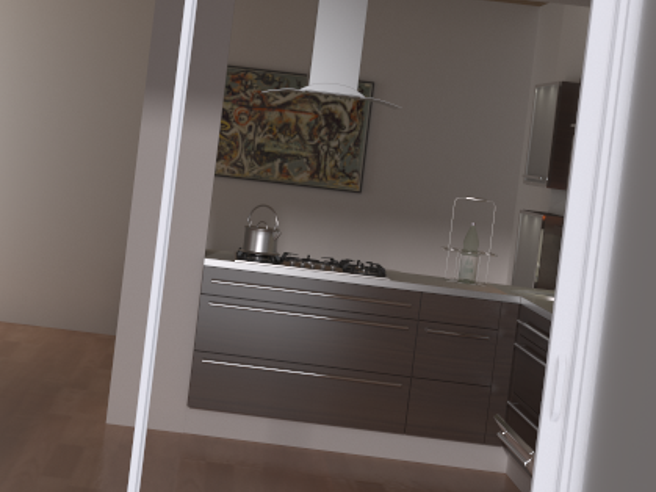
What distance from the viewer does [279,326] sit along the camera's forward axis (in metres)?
7.03

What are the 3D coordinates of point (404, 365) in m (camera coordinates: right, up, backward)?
(0.38, -0.60, -7.09)

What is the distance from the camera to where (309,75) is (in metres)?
7.14

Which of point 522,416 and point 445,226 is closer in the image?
point 522,416

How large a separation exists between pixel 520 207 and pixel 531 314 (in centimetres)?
319

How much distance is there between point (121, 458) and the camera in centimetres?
640

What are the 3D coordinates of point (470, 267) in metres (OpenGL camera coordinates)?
(0.74, -0.11, -7.42)

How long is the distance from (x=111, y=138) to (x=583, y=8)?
11.5 feet

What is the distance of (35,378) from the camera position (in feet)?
26.2

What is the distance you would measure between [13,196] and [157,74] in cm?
326

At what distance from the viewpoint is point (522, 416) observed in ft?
21.9

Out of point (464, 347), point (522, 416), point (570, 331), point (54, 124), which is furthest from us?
point (54, 124)

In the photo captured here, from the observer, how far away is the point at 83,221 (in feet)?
32.5

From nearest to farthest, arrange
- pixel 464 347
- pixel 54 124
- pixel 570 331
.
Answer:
pixel 570 331
pixel 464 347
pixel 54 124

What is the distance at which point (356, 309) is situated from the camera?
7051mm

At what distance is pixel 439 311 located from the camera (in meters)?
7.08

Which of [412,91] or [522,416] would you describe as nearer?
[522,416]

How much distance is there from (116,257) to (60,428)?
323cm

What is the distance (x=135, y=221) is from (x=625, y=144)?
12.4 feet

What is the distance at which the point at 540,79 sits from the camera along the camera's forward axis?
975 cm

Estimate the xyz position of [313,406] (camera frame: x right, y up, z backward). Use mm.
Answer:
(-76, -803, -7071)

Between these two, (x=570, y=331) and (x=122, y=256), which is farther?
(x=122, y=256)

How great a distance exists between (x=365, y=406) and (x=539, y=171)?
190 centimetres
